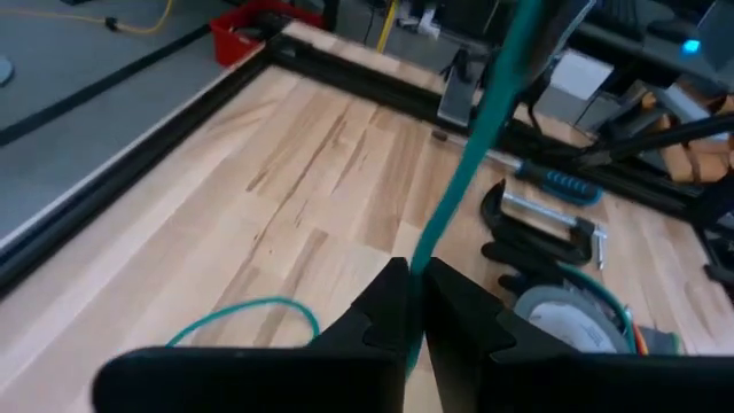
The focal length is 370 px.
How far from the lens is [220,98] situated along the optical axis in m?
0.49

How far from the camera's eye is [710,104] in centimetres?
116.9

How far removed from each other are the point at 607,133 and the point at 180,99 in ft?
5.65

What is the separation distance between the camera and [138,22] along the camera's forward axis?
6.828 feet

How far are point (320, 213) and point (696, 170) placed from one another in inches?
52.97

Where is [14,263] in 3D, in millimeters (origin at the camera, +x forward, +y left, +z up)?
(279, 270, -40)

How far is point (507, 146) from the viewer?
1.895 feet

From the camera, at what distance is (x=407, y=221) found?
1.440 ft

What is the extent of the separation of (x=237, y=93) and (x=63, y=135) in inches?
52.48

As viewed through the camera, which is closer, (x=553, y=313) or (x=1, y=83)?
(x=553, y=313)

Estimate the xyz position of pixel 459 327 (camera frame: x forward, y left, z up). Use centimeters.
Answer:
(6.7, -1.6, -2.1)

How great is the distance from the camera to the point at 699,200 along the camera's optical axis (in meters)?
0.58

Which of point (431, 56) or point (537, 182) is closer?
point (537, 182)

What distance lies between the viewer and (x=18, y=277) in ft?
0.94

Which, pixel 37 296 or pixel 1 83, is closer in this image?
pixel 37 296

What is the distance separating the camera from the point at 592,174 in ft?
1.90

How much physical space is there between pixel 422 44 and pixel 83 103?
7.502 feet

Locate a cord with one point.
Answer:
[415,266]
